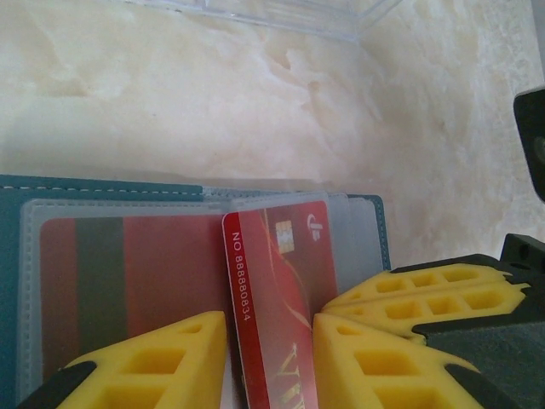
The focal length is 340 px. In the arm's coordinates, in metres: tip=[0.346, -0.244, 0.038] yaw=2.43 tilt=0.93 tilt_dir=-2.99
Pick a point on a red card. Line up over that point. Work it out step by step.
Red card: pixel (277, 265)
Going straight down, the gripper lands at: (244, 325)
Gap right in the image ≈ 0.012 m
Gap up in the image ≈ 0.018 m
Image right, in the arm's axes = (cos(yaw), sin(yaw)) = (cos(2.43), sin(2.43)) = (-0.757, 0.653)
Image up, in the arm's axes = (-sin(yaw), cos(yaw)) = (-0.653, -0.757)
Move = gap right * image right + gap up * image up = 0.012 * (-0.757, 0.653) + 0.018 * (-0.653, -0.757) = (-0.021, -0.006) m
Target = tip + move = (0.346, -0.244) + (-0.021, -0.006) = (0.325, -0.250) m
Length of the move = sqrt((-0.021)^2 + (-0.006)^2) = 0.022 m
Lined up before the move (within 0.02 m)? 0.022 >= 0.02, so no
